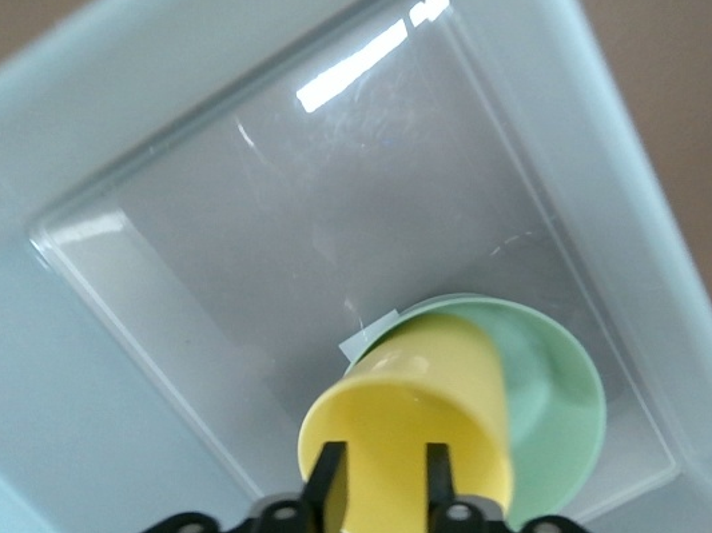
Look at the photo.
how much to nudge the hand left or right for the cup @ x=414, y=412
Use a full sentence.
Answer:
The horizontal offset in the image from the tool tip to the cup @ x=414, y=412 is 0.008 metres to the right.
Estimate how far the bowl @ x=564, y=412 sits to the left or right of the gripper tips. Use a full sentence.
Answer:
The side-to-side move that centers the gripper on the bowl @ x=564, y=412 is 0.082 metres to the right.
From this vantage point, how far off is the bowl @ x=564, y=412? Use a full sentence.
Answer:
The distance from the camera to the bowl @ x=564, y=412 comes out to 0.253 metres.
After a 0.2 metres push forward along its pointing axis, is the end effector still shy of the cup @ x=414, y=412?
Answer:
No.
